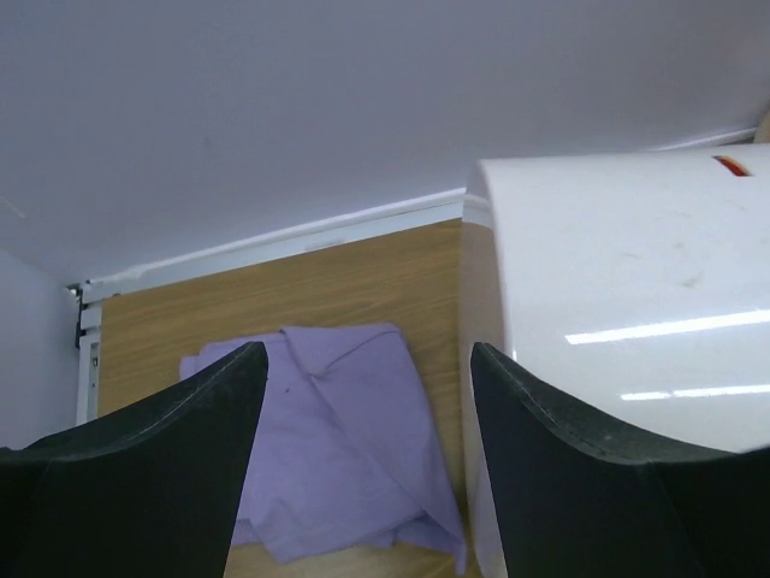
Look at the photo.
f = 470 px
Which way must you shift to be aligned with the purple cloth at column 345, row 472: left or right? Left, judging by the image.
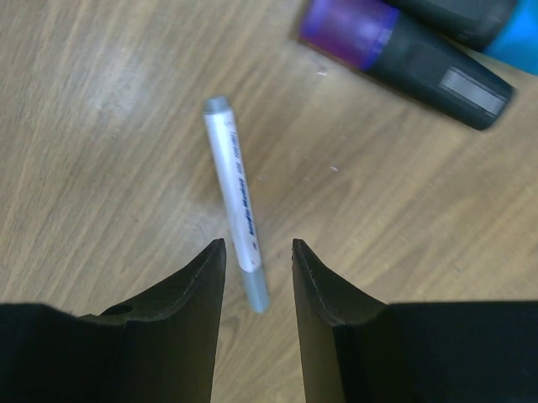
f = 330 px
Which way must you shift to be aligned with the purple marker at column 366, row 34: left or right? Right, judging by the image.
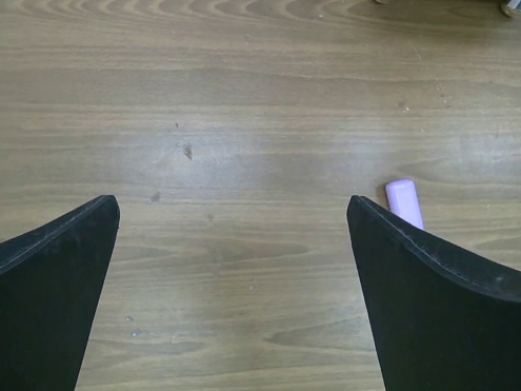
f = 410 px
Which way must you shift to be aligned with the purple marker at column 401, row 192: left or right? Right, judging by the image.
